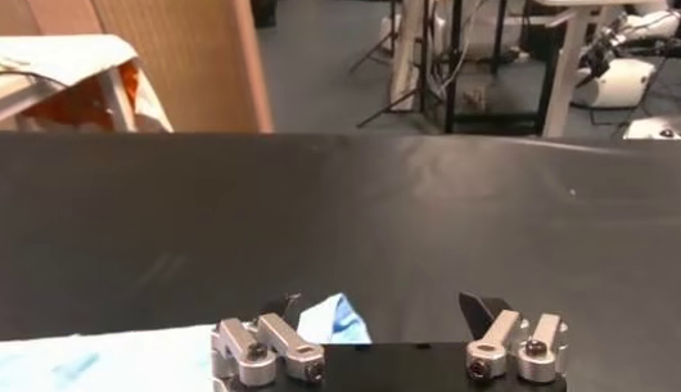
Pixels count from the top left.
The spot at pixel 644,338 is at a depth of 25.3 cm.
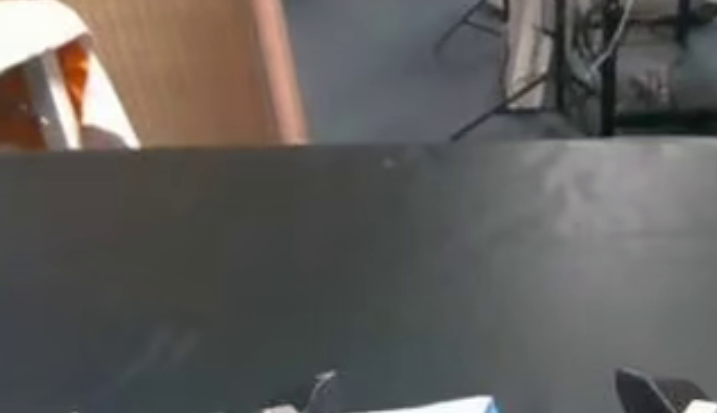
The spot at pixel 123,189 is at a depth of 58.4 cm.
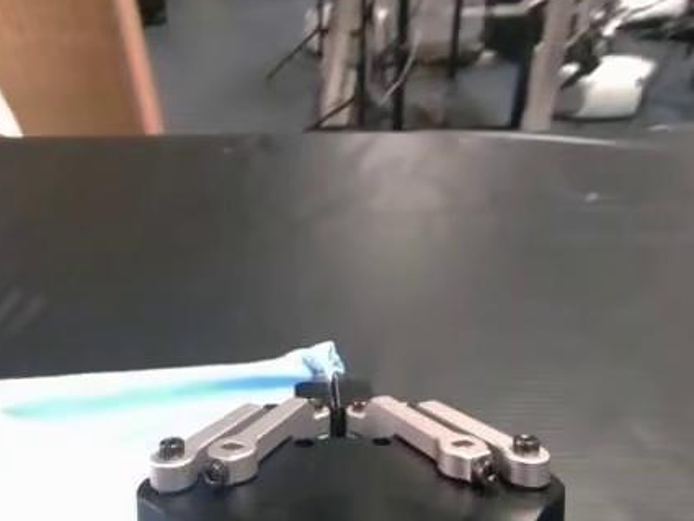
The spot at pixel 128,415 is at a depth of 23.0 cm.
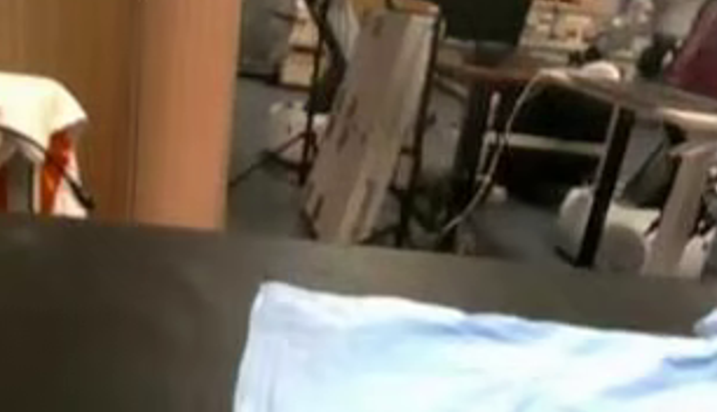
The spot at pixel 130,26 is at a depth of 182.4 cm.
